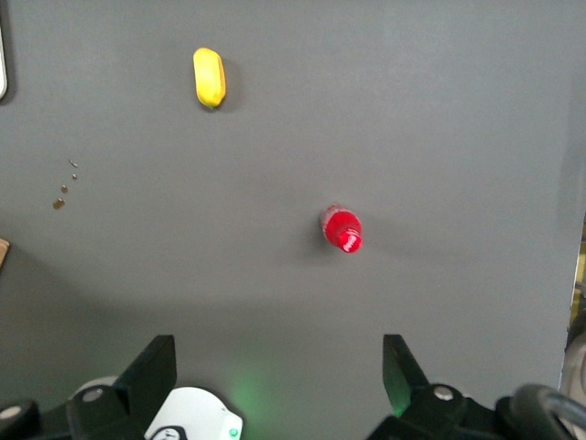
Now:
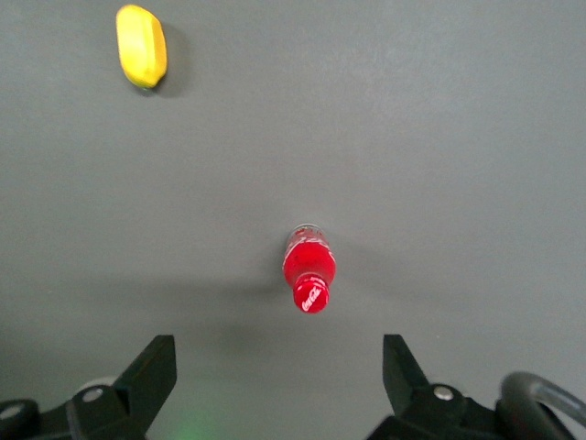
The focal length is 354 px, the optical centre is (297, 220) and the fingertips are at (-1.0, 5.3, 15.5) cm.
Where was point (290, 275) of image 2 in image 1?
[331, 231]
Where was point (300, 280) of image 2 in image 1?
[340, 232]
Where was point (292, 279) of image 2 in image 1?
[333, 233]
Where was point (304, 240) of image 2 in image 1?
[337, 210]
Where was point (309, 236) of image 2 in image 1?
[339, 208]
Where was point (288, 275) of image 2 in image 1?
[329, 232]
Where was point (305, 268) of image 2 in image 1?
[342, 224]
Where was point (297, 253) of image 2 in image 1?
[334, 217]
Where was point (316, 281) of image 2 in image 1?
[352, 231]
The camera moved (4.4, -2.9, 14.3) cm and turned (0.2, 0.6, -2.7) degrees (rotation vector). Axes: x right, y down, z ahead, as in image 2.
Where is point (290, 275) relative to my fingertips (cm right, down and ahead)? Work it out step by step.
Match in image 1: (331, 231)
Lens distortion: small
Without the rotation = (331, 231) rotated by (-0.2, -0.6, 2.7) degrees = (327, 234)
Disparity in y = 234 - 275 = -41 px
Pixels from centre = 234 - 220 = 14 px
Depth = (focal length × move down - pixels from centre × move ahead) / disparity = (354 × (-2.9) - 14 × 14.3) / (-41) = (-1026.6 - 200.2) / (-41) = -1226.8 / (-41) = 29.9 cm
Right of the camera = (x - centre x) × depth / focal length = (290 - 297) × 29.9 / 354 = -0.6 cm
Down from the camera = (y - centre y) × depth / focal length = (275 - 220) × 29.9 / 354 = 4.6 cm
Offset = (right, down, depth) - fingertips = (-0.6, 4.6, 29.9) - (-1.0, 5.3, 15.5) = (0.4, -0.7, 14.4) cm
Between the fingers? no
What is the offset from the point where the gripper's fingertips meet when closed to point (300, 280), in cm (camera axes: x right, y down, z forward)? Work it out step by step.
Match in image 1: (340, 232)
Lens distortion: small
Without the rotation = (340, 232) rotated by (-0.2, -0.6, 2.7) degrees = (336, 235)
Disparity in y = 235 - 280 = -45 px
Pixels from centre = 235 - 220 = 15 px
Depth = (focal length × move down - pixels from centre × move ahead) / disparity = (354 × (-2.9) - 15 × 14.3) / (-45) = (-1026.6 - 214.5) / (-45) = -1241.1 / (-45) = 27.6 cm
Right of the camera = (x - centre x) × depth / focal length = (300 - 297) × 27.6 / 354 = 0.2 cm
Down from the camera = (y - centre y) × depth / focal length = (280 - 220) × 27.6 / 354 = 4.7 cm
Offset = (right, down, depth) - fingertips = (0.2, 4.7, 27.6) - (-1.0, 5.3, 15.5) = (1.2, -0.6, 12.1) cm
Between the fingers? no
